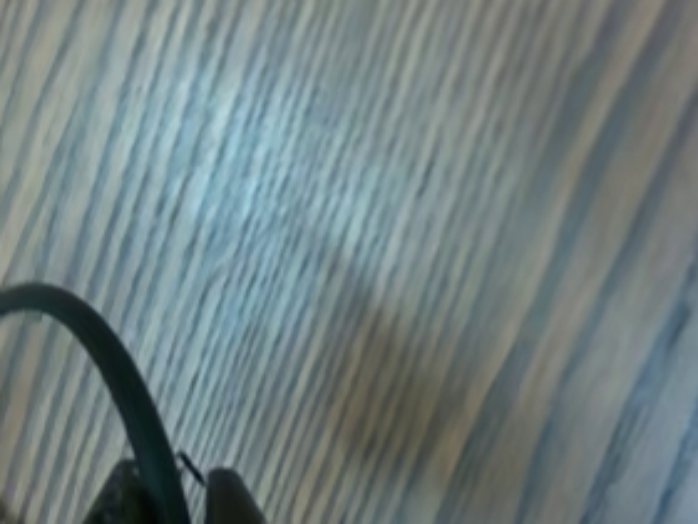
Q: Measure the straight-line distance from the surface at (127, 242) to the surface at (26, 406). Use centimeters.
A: Best guess: 4.5 cm.
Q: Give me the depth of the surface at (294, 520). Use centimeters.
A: Depth: 16.8 cm.
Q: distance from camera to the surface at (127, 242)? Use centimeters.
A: Estimated at 16.6 cm.
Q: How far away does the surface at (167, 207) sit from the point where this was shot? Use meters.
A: Its depth is about 0.165 m.
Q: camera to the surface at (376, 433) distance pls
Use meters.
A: About 0.165 m.
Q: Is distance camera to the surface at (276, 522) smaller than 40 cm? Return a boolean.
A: true
